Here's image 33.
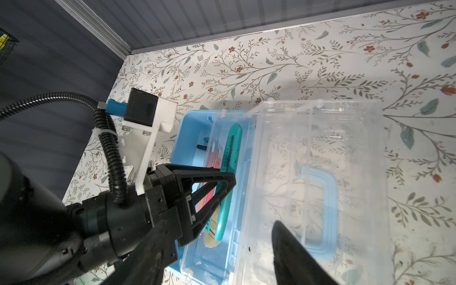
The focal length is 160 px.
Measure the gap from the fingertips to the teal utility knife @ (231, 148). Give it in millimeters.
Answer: 143 millimetres
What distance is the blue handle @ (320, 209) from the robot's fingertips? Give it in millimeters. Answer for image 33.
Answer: 240 millimetres
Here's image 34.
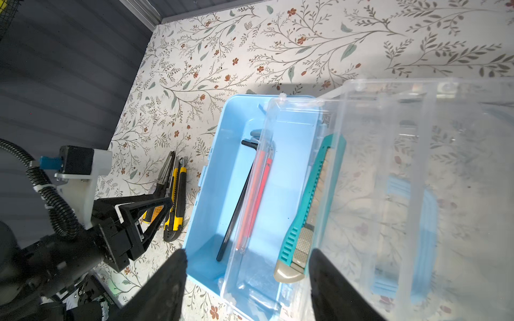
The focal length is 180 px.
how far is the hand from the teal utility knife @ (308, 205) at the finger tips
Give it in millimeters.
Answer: 117 millimetres
